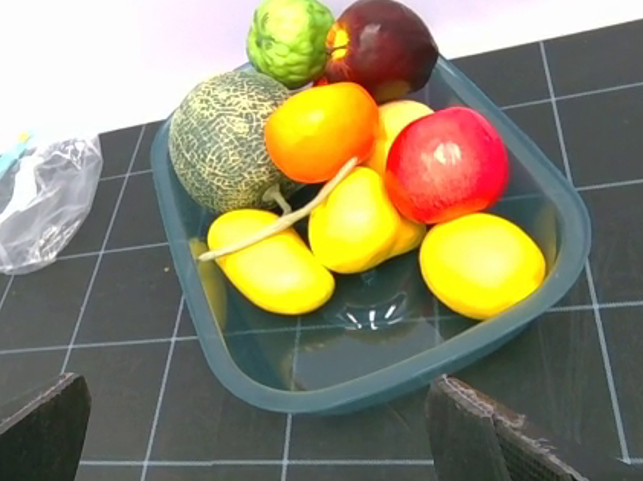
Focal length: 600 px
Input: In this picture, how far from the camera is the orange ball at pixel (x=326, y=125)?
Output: 40.0 cm
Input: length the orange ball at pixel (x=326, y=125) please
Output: 8.0 cm
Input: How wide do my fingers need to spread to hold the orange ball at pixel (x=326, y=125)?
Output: 5.6 cm
